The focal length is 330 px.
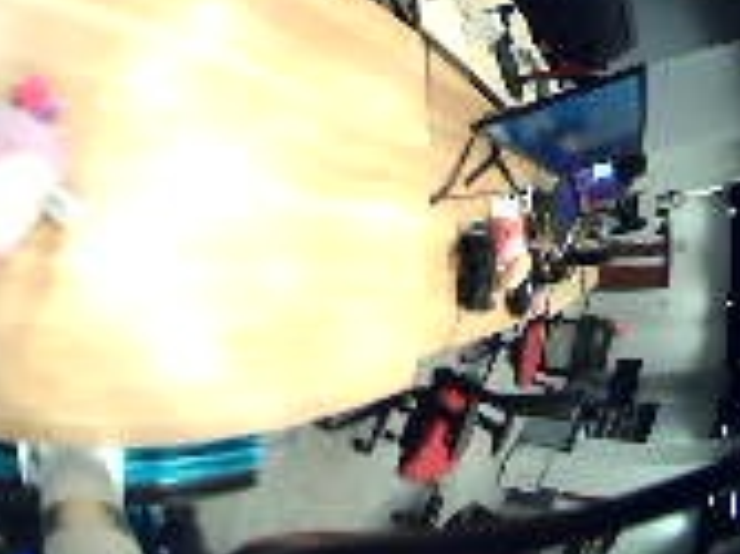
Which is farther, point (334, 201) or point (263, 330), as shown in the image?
point (334, 201)

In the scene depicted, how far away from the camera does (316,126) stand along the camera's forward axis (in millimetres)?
435

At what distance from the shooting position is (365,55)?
1.628ft

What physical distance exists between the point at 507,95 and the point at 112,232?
1307 mm

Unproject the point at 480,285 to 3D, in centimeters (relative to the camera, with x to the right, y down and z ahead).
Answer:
(26.4, 3.1, 83.6)

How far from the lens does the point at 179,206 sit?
0.315m

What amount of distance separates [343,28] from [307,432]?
150.3 cm

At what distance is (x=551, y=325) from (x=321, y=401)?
10.709ft

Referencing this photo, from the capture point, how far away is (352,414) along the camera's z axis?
160.1cm

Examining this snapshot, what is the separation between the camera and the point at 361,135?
0.505 m

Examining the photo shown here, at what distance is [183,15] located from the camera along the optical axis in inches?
10.25

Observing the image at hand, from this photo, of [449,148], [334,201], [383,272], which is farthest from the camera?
[449,148]

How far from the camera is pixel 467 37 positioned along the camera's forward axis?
0.878m

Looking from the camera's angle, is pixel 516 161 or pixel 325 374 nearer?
pixel 325 374

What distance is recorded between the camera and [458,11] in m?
0.851

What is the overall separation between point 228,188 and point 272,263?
11.1cm

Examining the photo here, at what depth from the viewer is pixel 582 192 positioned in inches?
60.47

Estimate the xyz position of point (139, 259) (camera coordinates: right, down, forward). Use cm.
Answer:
(-22.9, -0.2, 29.5)

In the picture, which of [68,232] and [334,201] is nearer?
[68,232]

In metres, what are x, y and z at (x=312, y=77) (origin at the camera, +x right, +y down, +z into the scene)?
(-0.075, -0.283, 0.418)

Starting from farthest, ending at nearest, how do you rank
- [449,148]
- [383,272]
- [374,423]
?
[374,423] → [449,148] → [383,272]

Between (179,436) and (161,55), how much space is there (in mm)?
450

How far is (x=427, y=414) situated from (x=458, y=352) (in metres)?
1.120
